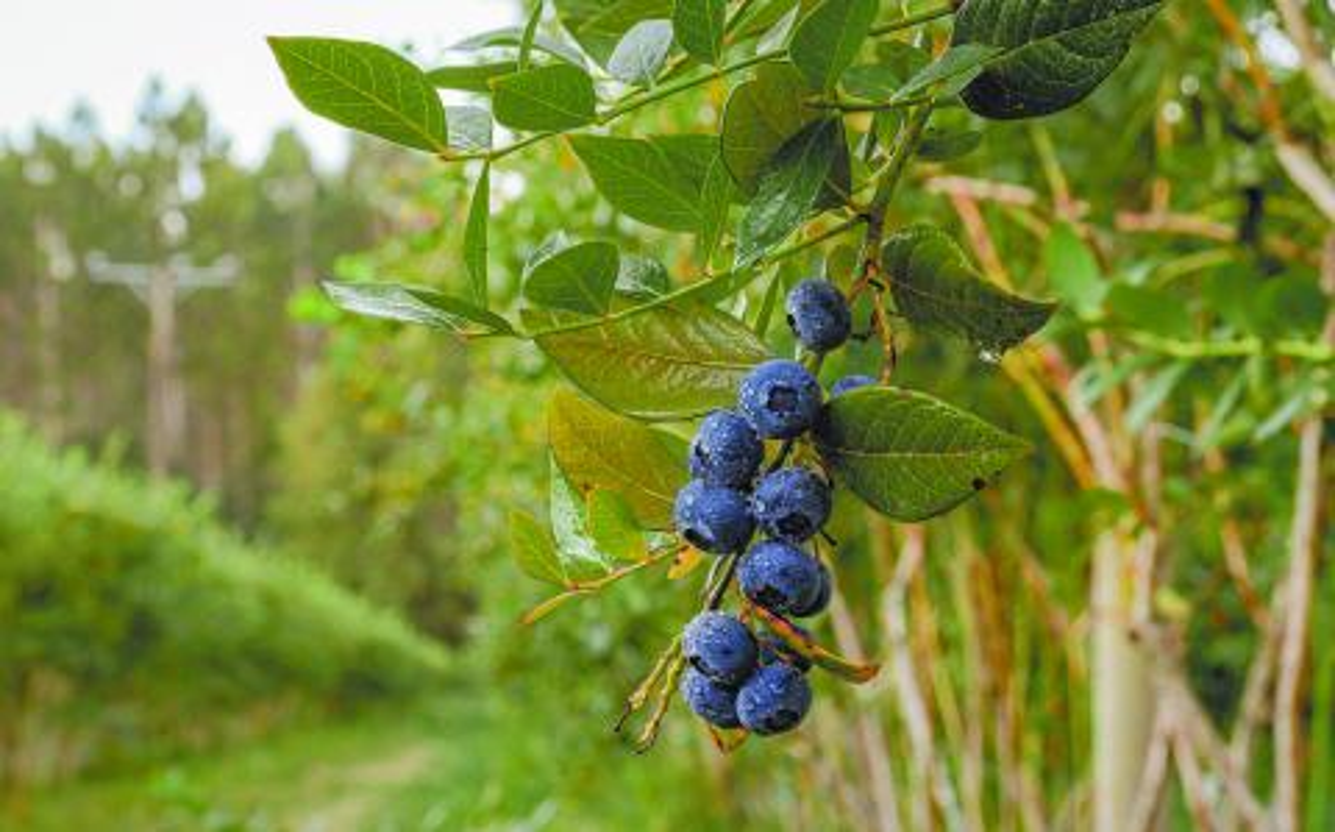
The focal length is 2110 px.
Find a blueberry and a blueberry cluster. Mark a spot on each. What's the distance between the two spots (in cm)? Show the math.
Blueberry: pixel (780, 399), depth ≈ 38.3 cm
Blueberry cluster: pixel (766, 510), depth ≈ 38.2 cm
Gap in the image plane ≈ 2.0 cm
Depth gap = 38.3 − 38.2 = 0.1 cm
Straight-line distance = √(gap in the image plane² + depth gap²) = √(2.0² + 0.1²) = 2.0 cm
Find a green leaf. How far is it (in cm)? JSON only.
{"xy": [657, 360], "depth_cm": 42.0}
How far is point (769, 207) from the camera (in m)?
0.397
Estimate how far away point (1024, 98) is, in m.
0.401
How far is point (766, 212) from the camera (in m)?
0.396
